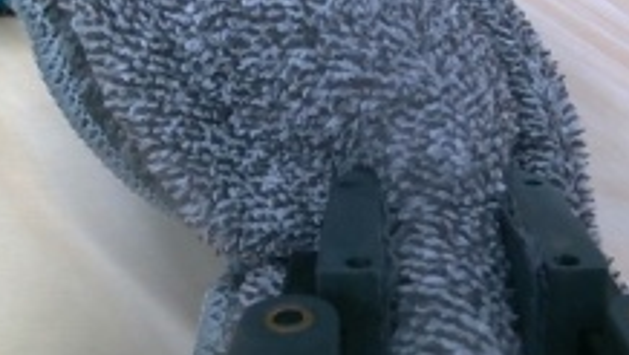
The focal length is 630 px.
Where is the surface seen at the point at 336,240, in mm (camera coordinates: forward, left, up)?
(74, -3, -7)

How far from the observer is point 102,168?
0.169 m

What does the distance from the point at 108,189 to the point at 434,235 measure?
0.109 metres

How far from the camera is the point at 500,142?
9.1cm

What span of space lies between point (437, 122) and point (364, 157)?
1.2cm

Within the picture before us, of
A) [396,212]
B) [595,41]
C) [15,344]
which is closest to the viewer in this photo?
[396,212]

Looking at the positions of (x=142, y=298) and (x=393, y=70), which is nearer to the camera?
(x=393, y=70)

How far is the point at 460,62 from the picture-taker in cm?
9.6

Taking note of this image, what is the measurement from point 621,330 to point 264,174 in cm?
5.1

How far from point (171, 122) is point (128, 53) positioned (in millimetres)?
12

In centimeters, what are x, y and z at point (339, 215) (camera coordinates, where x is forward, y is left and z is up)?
(7.9, -0.3, -0.5)

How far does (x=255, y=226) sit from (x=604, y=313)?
0.156 feet

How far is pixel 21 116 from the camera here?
179 mm

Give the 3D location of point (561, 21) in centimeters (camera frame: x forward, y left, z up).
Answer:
(18.2, -7.4, 4.7)

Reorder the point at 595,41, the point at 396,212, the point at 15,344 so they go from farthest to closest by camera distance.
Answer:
the point at 595,41 > the point at 15,344 > the point at 396,212

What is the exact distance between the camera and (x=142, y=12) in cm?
9.5

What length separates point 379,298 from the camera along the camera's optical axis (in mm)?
68

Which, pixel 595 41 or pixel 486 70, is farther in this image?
pixel 595 41

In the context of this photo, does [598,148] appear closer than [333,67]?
No

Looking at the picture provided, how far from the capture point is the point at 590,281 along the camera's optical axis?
2.63 inches

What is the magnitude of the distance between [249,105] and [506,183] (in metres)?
0.039

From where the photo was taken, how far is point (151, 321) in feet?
0.491

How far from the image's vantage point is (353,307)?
0.224ft
